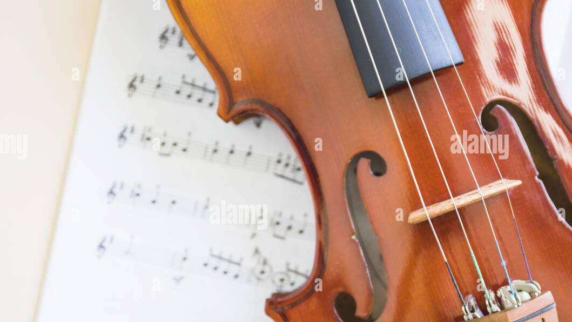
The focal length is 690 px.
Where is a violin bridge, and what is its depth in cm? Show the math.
Location: (462, 200)
Edge pixels: (407, 221), (518, 180)
Size in pixels = √((518 - 407)² + (221 - 180)²) = 118 px
Actual size ≈ 4.4 cm
Distance from the camera = focal length · actual size / size in pixels = 690 · 4.4 / 118 = 25.7 cm
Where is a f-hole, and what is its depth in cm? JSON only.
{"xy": [366, 245], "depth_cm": 26.6}
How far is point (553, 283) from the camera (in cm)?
26.0
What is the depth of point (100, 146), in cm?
34.4
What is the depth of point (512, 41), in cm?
27.3
